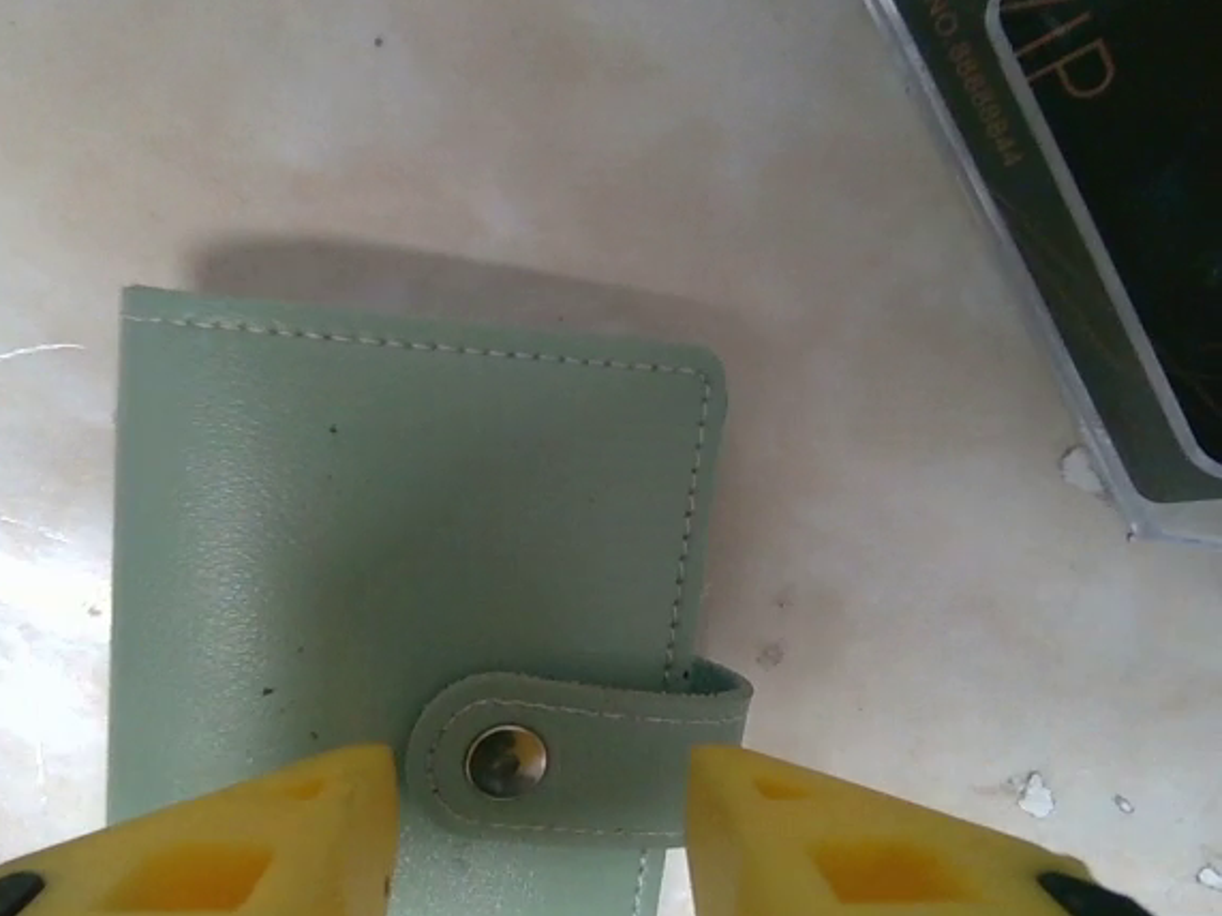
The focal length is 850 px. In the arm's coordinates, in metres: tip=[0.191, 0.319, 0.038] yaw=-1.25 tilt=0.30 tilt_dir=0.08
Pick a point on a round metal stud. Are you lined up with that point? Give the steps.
Round metal stud: pixel (506, 758)
Going straight down, the gripper lands at: (538, 757)
Error right in the image ~ -0.004 m
Error up in the image ~ 0.000 m
Image right, in the arm's axes = (cos(yaw), sin(yaw)) = (cos(-1.25), sin(-1.25)) = (0.315, -0.949)
Image up, in the arm's axes = (-sin(yaw), cos(yaw)) = (0.949, 0.315)
Move = error right * image right + error up * image up = -0.004 * (0.315, -0.949) + 0.000 * (0.949, 0.315) = (-0.001, 0.004) m
New position = tip + move = (0.191, 0.319) + (-0.001, 0.004) = (0.190, 0.323) m
Length of the move = sqrt((-0.001)**2 + 0.004**2) = 0.004 m
Lined up (within 0.02 m)? 0.004 < 0.02, so yes
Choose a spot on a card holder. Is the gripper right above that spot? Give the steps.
Card holder: pixel (390, 525)
Going straight down, the gripper lands at: (538, 757)
Error right in the image ~ -0.017 m
Error up in the image ~ 0.029 m
Image right, in the arm's axes = (cos(yaw), sin(yaw)) = (cos(-1.25), sin(-1.25)) = (0.315, -0.949)
Image up, in the arm's axes = (-sin(yaw), cos(yaw)) = (0.949, 0.315)
Move = error right * image right + error up * image up = -0.017 * (0.315, -0.949) + 0.029 * (0.949, 0.315) = (0.022, 0.025) m
New position = tip + move = (0.191, 0.319) + (0.022, 0.025) = (0.213, 0.344) m
Length of the move = sqrt(0.022**2 + 0.025**2) = 0.033 m
Lined up (within 0.02 m)? 0.033 >= 0.02, so no
